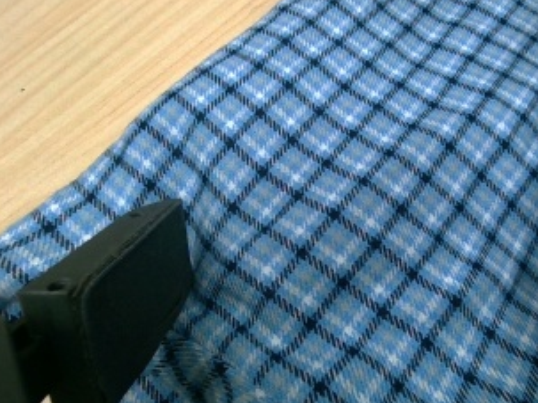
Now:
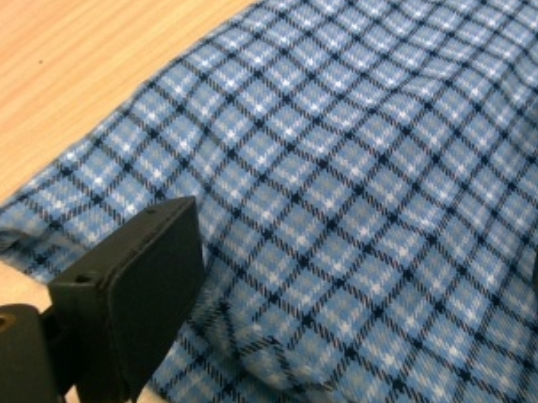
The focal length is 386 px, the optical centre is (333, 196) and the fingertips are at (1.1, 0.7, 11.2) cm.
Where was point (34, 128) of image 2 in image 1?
[13, 165]
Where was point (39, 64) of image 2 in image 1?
[21, 92]
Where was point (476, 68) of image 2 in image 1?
[501, 97]
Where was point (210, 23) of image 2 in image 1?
[208, 45]
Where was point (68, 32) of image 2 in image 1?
[53, 56]
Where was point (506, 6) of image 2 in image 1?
[528, 25]
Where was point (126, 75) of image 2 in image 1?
[116, 103]
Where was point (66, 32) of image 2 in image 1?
[51, 56]
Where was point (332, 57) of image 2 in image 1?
[342, 88]
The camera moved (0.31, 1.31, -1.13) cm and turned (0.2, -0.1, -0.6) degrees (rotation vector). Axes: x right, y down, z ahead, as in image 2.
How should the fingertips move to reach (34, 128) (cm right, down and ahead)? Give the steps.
In image 1: (13, 165)
Lens distortion: small
With the camera's turn undone = (13, 165) rotated by (-0.2, 0.1, 0.6) degrees = (15, 163)
Disparity in y = 163 - 128 = 35 px
Pixels from centre = 163 - 196 = -33 px
Depth = (focal length · move down - pixels from centre · move ahead) / disparity = (386 · 1.31 - (-33) · (-1.13)) / 35 = (505.66 - 37.29) / 35 = 468.37 / 35 = 13.4 cm
Right of the camera = (x - centre x) · depth / focal length = (34 - 333) · 13.4 / 386 = -10.4 cm
Down from the camera = (y - centre y) · depth / focal length = (128 - 196) · 13.4 / 386 = -2.4 cm
Offset = (right, down, depth) - fingertips = (-10.4, -2.4, 13.4) - (1.1, 0.7, 11.2) = (-11.5, -3.1, 2.2) cm
Between the fingers? no
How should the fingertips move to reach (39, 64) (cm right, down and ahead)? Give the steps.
In image 1: (21, 92)
Lens distortion: small
With the camera's turn undone = (21, 92) rotated by (-0.2, 0.1, 0.6) degrees = (24, 90)
Disparity in y = 90 - 64 = 26 px
Pixels from centre = 90 - 196 = -106 px
Depth = (focal length · move down - pixels from centre · move ahead) / disparity = (386 · 1.31 - (-106) · (-1.13)) / 26 = (505.66 - 119.78) / 26 = 385.88 / 26 = 14.8 cm
Right of the camera = (x - centre x) · depth / focal length = (39 - 333) · 14.8 / 386 = -11.3 cm
Down from the camera = (y - centre y) · depth / focal length = (64 - 196) · 14.8 / 386 = -5.1 cm
Offset = (right, down, depth) - fingertips = (-11.3, -5.1, 14.8) - (1.1, 0.7, 11.2) = (-12.4, -5.8, 3.6) cm
Between the fingers? no
